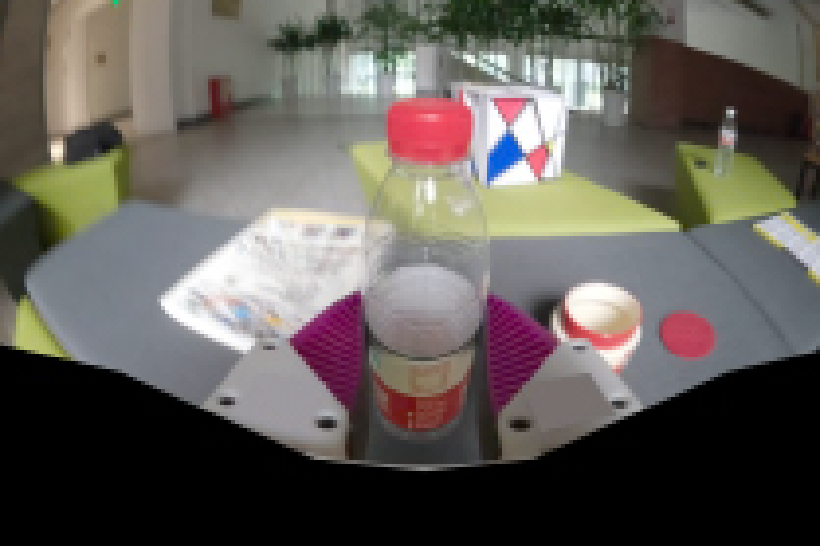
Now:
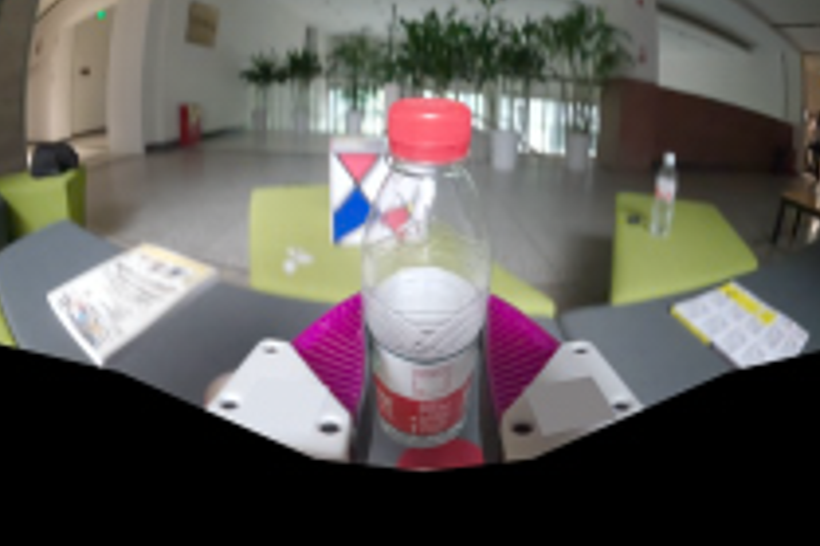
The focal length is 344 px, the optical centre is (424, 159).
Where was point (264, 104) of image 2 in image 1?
[294, 71]
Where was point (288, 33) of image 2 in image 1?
[311, 0]
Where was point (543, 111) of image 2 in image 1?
[578, 69]
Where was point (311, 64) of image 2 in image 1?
[340, 29]
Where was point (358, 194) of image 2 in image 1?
[508, 136]
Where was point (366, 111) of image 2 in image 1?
[398, 73]
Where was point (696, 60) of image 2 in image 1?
[716, 24]
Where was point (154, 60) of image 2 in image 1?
[181, 36]
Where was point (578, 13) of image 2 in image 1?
out of view
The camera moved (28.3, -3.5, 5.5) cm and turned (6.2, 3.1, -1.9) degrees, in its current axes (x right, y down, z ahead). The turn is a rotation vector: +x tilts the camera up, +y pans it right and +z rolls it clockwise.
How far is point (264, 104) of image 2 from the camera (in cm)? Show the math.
Match in image 1: (294, 71)
Lens distortion: too large to triangulate
Depth ≈ 578.3 cm
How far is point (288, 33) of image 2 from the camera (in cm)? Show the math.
Match in image 1: (311, 0)
Lens distortion: too large to triangulate
Depth ≈ 692.4 cm
